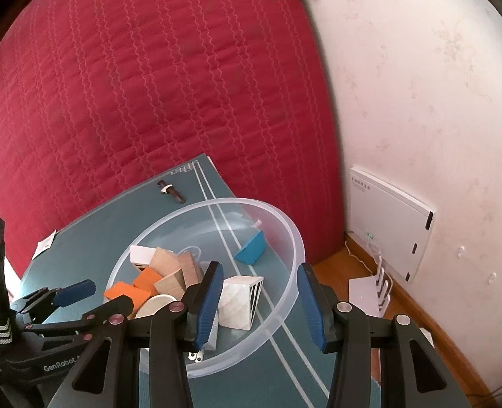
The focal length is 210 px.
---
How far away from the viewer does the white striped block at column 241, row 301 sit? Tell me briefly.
Maybe 159 millimeters.
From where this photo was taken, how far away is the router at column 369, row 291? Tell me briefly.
That's 758 millimeters.
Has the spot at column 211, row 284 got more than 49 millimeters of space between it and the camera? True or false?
True
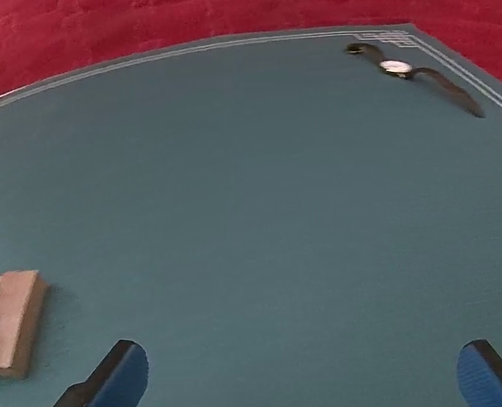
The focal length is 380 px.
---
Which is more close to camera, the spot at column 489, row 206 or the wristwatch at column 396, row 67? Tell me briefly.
The spot at column 489, row 206, I think.
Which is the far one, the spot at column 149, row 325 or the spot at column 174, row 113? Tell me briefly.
Probably the spot at column 174, row 113.
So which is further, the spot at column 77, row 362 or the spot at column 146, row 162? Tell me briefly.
the spot at column 146, row 162
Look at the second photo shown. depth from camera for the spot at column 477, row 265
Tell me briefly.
Somewhere near 178 millimeters.
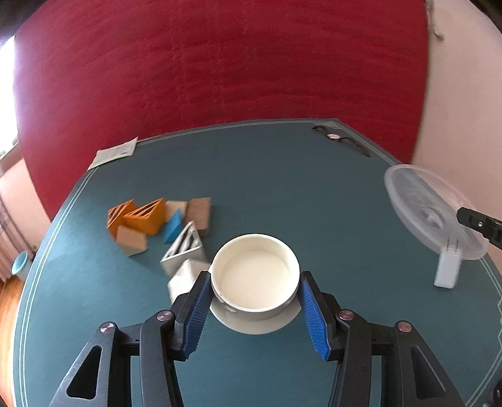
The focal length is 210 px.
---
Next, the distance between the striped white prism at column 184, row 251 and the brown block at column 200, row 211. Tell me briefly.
Somewhere around 76 millimeters.
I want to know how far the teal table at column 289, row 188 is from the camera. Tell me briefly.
That's 305 millimeters.
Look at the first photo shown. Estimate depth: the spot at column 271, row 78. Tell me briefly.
Roughly 585 millimeters from the viewpoint.
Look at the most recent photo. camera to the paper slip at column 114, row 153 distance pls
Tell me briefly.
It's 467 millimeters away.
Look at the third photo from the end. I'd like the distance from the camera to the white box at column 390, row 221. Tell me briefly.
Depth: 631 millimeters.
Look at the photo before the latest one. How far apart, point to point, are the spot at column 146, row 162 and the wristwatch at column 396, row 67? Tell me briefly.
265 millimeters
